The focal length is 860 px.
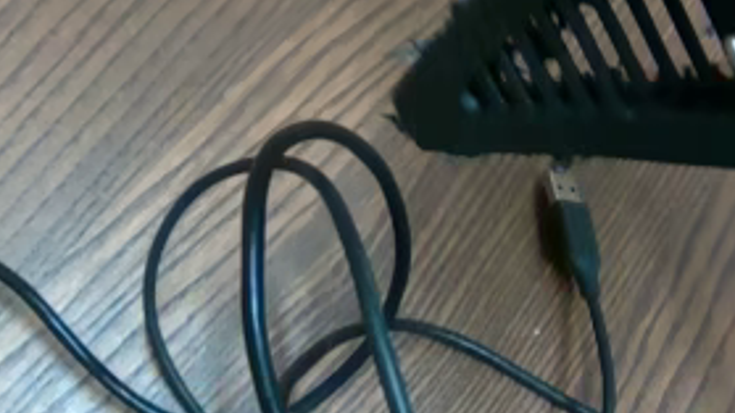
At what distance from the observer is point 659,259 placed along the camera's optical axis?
339 mm

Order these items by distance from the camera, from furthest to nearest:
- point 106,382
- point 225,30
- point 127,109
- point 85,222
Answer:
1. point 225,30
2. point 127,109
3. point 85,222
4. point 106,382

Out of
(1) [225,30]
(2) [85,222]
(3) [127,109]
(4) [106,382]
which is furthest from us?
(1) [225,30]

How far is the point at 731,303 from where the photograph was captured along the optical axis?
0.34 m

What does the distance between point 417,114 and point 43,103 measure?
0.18 meters

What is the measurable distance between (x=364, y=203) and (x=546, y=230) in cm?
6.8

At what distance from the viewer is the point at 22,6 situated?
1.031ft

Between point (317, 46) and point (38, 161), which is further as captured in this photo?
point (317, 46)

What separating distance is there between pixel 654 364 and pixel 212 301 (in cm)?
15.8

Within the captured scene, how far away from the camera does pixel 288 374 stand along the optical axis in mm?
284

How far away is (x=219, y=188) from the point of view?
1.001 ft

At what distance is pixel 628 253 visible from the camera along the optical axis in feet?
1.11

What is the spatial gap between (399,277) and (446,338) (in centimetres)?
2.6

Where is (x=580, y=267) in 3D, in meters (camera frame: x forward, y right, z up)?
(0.320, 0.073, -0.022)

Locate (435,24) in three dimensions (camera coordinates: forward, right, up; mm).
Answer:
(358, 25, 72)

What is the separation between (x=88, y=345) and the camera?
27.0cm

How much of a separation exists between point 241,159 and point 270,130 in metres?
0.02

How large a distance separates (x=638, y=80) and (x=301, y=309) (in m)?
0.16

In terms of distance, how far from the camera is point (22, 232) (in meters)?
0.28

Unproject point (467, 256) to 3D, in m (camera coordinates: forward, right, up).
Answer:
(0.319, 0.034, -0.018)

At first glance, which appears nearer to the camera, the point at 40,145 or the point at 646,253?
the point at 40,145

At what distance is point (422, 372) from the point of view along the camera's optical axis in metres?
0.30

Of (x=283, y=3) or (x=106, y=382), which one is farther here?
(x=283, y=3)
